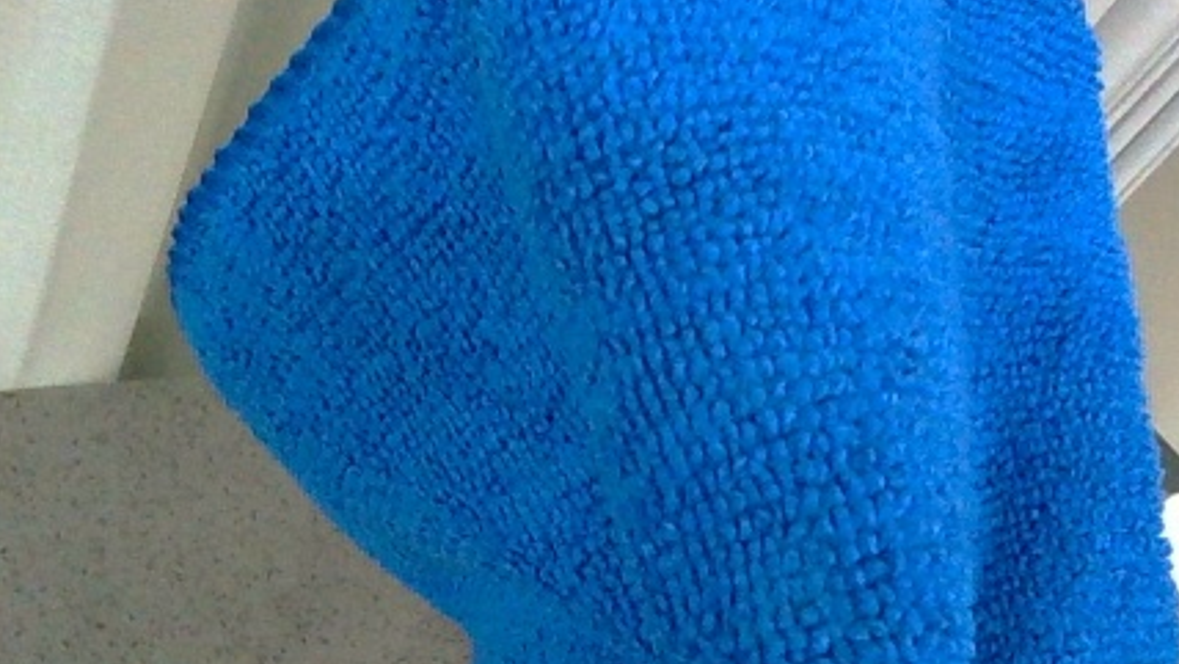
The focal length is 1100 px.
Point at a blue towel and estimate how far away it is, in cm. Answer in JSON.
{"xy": [659, 271], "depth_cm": 8.6}
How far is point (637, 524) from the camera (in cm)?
8.6
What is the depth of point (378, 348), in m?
0.117
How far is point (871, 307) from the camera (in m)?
0.086
